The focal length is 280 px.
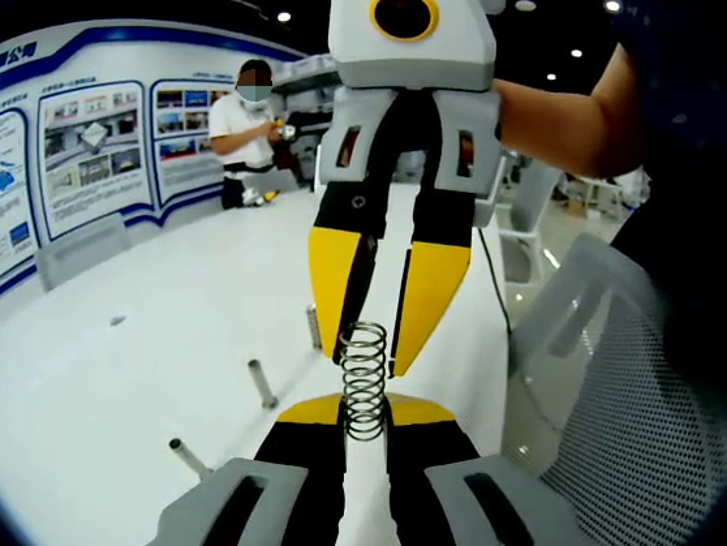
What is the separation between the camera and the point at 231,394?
252 mm

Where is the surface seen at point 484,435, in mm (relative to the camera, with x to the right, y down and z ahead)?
(108, 146, 199)

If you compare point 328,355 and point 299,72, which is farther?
point 299,72

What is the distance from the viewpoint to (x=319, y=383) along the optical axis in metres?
0.27

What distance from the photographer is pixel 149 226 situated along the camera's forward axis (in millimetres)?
1748

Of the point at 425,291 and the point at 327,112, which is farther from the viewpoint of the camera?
the point at 327,112

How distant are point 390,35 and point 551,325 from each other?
299 mm

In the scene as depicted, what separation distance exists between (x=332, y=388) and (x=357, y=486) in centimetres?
11.2

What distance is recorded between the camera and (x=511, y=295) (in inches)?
34.84

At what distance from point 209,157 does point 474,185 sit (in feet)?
9.03

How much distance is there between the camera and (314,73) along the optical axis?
2072 mm

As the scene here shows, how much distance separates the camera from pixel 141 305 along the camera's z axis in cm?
41.1

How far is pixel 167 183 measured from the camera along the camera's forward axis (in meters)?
1.82

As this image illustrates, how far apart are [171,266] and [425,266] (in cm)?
72.2

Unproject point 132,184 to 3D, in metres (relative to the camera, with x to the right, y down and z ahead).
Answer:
(-1.803, -0.677, 1.507)

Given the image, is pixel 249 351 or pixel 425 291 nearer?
pixel 425 291

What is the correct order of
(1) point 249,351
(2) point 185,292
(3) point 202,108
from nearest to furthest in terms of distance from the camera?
(1) point 249,351 → (2) point 185,292 → (3) point 202,108

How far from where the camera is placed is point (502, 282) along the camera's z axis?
0.44 metres

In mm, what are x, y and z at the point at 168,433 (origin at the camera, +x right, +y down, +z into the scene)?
(-194, 164, 191)

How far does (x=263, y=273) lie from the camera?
1.741ft

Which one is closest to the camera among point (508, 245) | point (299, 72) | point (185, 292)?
point (185, 292)

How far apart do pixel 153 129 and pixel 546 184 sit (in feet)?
8.66

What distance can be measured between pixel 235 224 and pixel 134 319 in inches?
24.53
